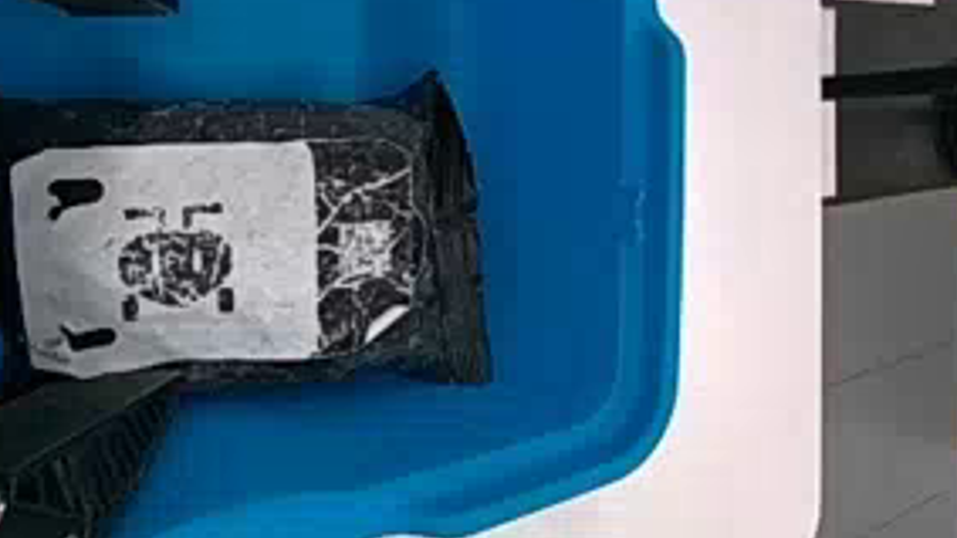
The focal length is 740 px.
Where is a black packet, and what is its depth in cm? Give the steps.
Location: (231, 241)
Opposite edges: (190, 104), (195, 388)
Size in pixels = √((195 - 190)² + (388 - 104)²) = 284 px
Actual size ≈ 7.0 cm
Distance from the camera = focal length × actual size / size in pixels = 740 × 7.0 / 284 = 18.2 cm
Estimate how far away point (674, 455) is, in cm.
31.0
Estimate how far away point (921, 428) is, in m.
1.803
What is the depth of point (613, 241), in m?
0.201
